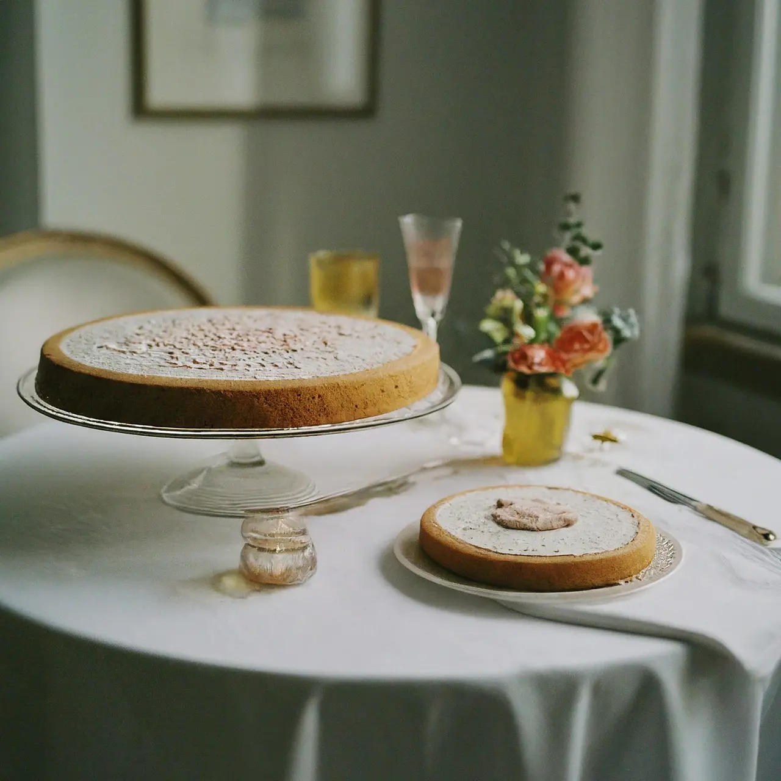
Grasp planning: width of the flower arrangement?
Roughly 12 centimetres.

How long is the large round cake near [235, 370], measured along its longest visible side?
Looks like 29 centimetres.

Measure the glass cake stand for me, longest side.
That's around 33 centimetres.

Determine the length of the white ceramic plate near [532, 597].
I'd guess 18 centimetres.

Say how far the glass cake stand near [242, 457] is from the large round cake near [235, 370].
Around 14 centimetres, point to point.

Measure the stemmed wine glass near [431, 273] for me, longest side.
Around 20 centimetres, longest side.

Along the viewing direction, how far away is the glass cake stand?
Somewhere near 121 centimetres.

